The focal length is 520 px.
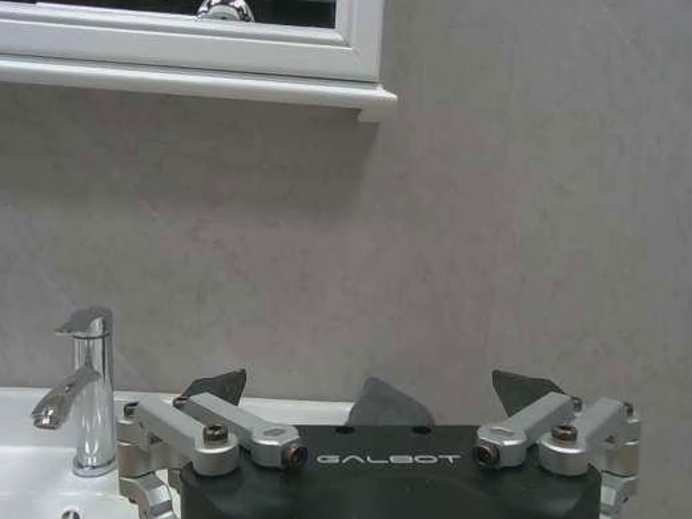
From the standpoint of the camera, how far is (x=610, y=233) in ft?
2.26

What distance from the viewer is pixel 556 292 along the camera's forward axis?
69.5cm

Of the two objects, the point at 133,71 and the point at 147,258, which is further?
the point at 147,258

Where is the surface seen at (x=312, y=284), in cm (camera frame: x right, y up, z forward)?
(-4.4, -3.2, 67.5)

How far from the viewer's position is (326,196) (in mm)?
663

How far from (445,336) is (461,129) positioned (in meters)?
0.27

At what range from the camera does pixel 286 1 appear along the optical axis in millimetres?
564

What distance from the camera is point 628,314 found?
0.70 metres

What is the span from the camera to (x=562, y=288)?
2.280 feet

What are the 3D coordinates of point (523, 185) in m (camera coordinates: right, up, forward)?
(0.231, 0.096, 0.676)

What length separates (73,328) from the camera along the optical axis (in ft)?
1.83

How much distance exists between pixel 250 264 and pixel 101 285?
0.628 ft

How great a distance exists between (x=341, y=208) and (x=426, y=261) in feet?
0.43

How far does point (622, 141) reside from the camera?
0.68 m

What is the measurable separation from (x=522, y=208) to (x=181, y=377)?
49.9cm

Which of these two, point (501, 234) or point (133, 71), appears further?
point (501, 234)

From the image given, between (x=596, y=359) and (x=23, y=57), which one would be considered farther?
(x=596, y=359)

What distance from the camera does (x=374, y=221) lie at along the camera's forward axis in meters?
0.67

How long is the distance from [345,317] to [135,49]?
0.39m

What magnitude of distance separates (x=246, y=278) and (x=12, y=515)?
36.0 centimetres

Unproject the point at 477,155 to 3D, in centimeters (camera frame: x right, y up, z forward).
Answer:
(16.9, 13.5, 66.8)
